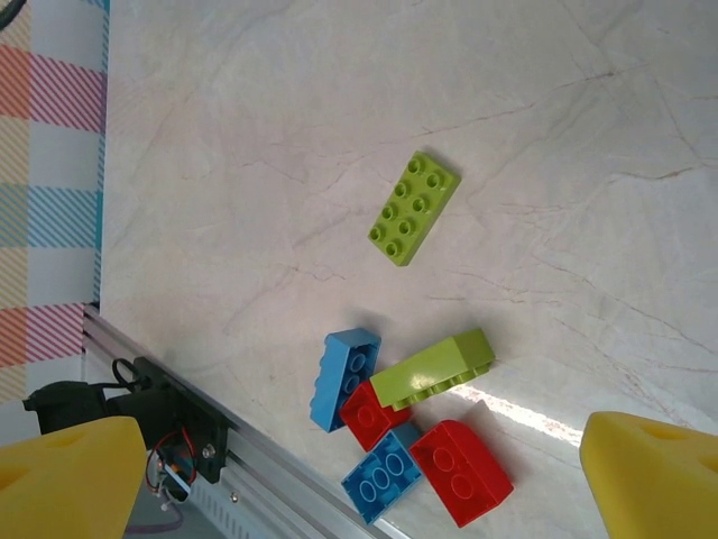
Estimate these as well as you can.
Would the red brick at 370,413 have a smaller row number than the single lime green brick at 413,208 in an image array where row 0 is the top?
no
Plotting raw top-origin pixel (x, y) centers on a standard y-up chart, which point sits nearer the chart's top, the loose blue brick at 342,376 or the single lime green brick at 413,208?
the loose blue brick
